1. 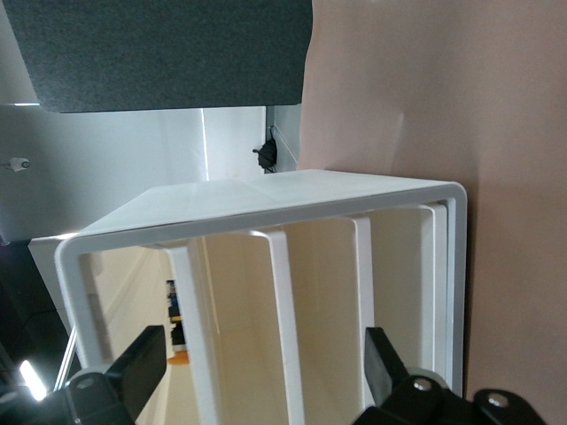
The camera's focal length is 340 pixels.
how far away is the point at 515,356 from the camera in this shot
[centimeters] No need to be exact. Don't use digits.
twenty-five centimetres
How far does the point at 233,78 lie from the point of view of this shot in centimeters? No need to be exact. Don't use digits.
two hundred fifty-six centimetres
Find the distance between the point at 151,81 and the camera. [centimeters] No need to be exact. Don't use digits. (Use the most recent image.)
two hundred forty-four centimetres
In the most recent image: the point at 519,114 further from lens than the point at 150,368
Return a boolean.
true
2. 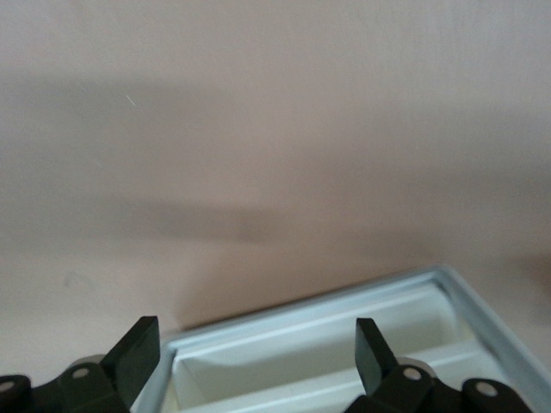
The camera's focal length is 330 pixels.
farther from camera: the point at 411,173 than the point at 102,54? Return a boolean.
true
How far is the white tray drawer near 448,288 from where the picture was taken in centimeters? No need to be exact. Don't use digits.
twenty-eight centimetres
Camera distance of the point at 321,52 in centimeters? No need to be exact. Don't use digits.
twenty-three centimetres
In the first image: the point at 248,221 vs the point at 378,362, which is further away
the point at 248,221
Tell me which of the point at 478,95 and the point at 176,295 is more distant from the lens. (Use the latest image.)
the point at 176,295
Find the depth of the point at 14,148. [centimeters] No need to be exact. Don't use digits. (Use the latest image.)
twenty-six centimetres
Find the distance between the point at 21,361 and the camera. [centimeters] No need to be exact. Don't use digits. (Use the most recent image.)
thirty-six centimetres
